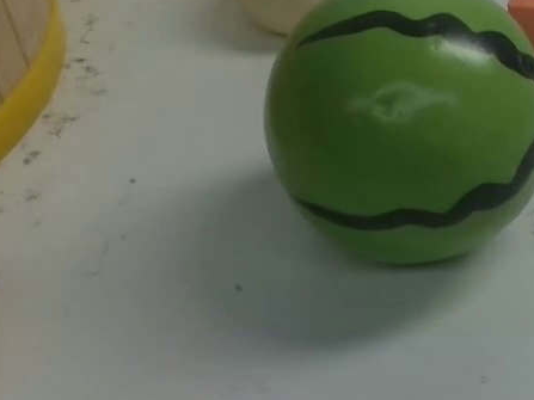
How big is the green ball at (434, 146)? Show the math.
Physical span ≈ 7.2 cm
Opposite edges: (317, 4), (501, 228)
Apparent span = √((501 − 317)² + (228 − 4)²) = 290 px
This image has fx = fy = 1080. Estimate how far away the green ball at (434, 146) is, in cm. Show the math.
Distance from the camera = focal length × physical span ÷ apparent span = 1080 × 7.2 ÷ 290 = 26.8 cm
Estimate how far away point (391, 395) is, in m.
0.27
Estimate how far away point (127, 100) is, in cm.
36.1
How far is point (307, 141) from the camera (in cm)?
25.8
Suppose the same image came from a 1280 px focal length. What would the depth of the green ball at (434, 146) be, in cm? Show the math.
Distance from the camera = focal length × physical span ÷ apparent span = 1280 × 7.2 ÷ 290 = 31.8 cm
